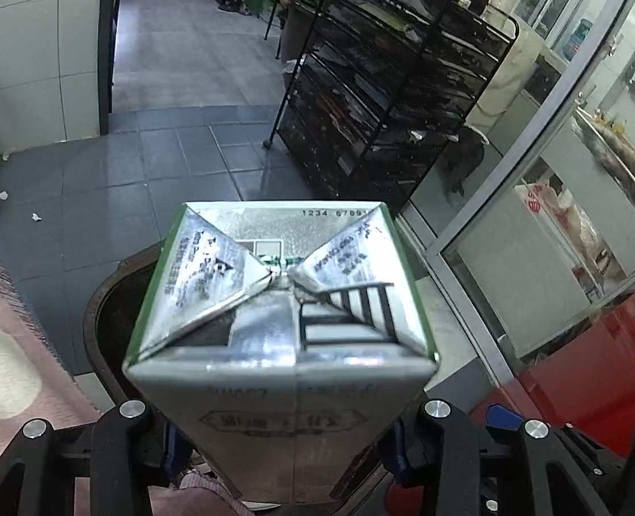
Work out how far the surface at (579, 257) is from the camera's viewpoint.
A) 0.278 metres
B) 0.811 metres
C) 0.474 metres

B

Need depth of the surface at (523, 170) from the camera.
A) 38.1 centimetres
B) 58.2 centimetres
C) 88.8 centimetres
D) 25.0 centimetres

C

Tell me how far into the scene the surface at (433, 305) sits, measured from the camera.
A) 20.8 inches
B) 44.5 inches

B

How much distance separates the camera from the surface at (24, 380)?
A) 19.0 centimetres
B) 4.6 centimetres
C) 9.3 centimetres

C

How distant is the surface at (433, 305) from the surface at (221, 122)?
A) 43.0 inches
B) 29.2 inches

A

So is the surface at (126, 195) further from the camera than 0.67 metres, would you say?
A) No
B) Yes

B

